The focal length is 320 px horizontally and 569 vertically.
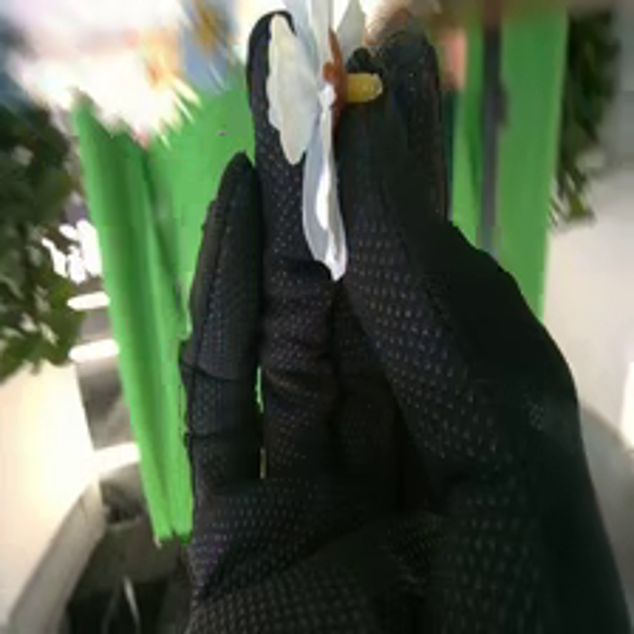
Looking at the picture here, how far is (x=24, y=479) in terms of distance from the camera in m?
2.400

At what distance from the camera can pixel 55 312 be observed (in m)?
2.209

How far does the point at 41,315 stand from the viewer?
7.184 ft

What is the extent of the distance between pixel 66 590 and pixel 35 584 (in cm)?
25.1

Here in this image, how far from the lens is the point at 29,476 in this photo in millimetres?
2436

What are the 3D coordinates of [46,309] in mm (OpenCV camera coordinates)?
(-1893, -19, 2193)

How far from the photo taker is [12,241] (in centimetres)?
207.6

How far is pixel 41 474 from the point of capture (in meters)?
2.512

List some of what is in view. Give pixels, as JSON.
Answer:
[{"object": "white flower", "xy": [321, 142]}]

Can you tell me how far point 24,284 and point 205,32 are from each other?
108.33 inches

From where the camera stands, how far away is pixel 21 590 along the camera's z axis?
2378 mm

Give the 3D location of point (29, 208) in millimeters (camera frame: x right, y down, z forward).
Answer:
(-1901, -393, 2075)

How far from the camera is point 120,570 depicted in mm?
2686
